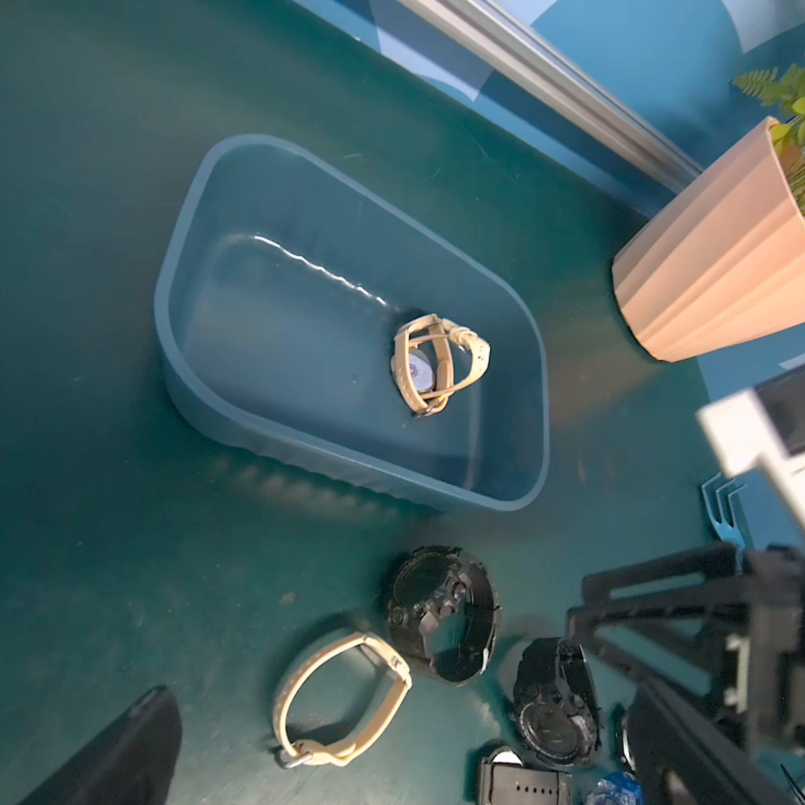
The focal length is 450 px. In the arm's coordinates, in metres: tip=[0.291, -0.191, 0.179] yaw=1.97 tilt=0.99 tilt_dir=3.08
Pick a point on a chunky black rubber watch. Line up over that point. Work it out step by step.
Chunky black rubber watch: pixel (437, 585)
Where the gripper would land: (219, 647)
Error right in the picture ~ 0.102 m
Error up in the picture ~ 0.029 m
Picture right, in the arm's axes = (cos(yaw), sin(yaw)) = (cos(1.97), sin(1.97)) = (-0.389, 0.921)
Picture up, in the arm's axes = (-sin(yaw), cos(yaw)) = (-0.921, -0.389)
Move = error right * picture right + error up * picture up = 0.102 * (-0.389, 0.921) + 0.029 * (-0.921, -0.389) = (-0.066, 0.083) m
New position = tip + move = (0.291, -0.191) + (-0.066, 0.083) = (0.225, -0.108) m
Distance to move = sqrt((-0.066)**2 + 0.083**2) = 0.106 m
Lined up before moving (within 0.02 m)? 0.106 >= 0.02, so no
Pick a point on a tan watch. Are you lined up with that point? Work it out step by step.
Tan watch: pixel (303, 753)
Where the gripper would land: (219, 647)
Error right in the picture ~ 0.043 m
Error up in the picture ~ -0.045 m
Picture right, in the arm's axes = (cos(yaw), sin(yaw)) = (cos(1.97), sin(1.97)) = (-0.389, 0.921)
Picture up, in the arm's axes = (-sin(yaw), cos(yaw)) = (-0.921, -0.389)
Move = error right * picture right + error up * picture up = 0.043 * (-0.389, 0.921) + (-0.045) * (-0.921, -0.389) = (0.025, 0.057) m
New position = tip + move = (0.291, -0.191) + (0.025, 0.057) = (0.316, -0.134) m
Distance to move = sqrt(0.025**2 + 0.057**2) = 0.062 m
Lined up (within 0.02 m)? 0.062 >= 0.02, so no
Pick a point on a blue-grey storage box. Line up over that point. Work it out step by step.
Blue-grey storage box: pixel (299, 266)
Where the gripper would land: (219, 647)
Error right in the picture ~ 0.017 m
Error up in the picture ~ 0.218 m
Picture right, in the arm's axes = (cos(yaw), sin(yaw)) = (cos(1.97), sin(1.97)) = (-0.389, 0.921)
Picture up, in the arm's axes = (-sin(yaw), cos(yaw)) = (-0.921, -0.389)
Move = error right * picture right + error up * picture up = 0.017 * (-0.389, 0.921) + 0.218 * (-0.921, -0.389) = (-0.207, -0.069) m
New position = tip + move = (0.291, -0.191) + (-0.207, -0.069) = (0.084, -0.260) m
Distance to move = sqrt((-0.207)**2 + (-0.069)**2) = 0.218 m
Lined up before moving (within 0.02 m)? 0.218 >= 0.02, so no
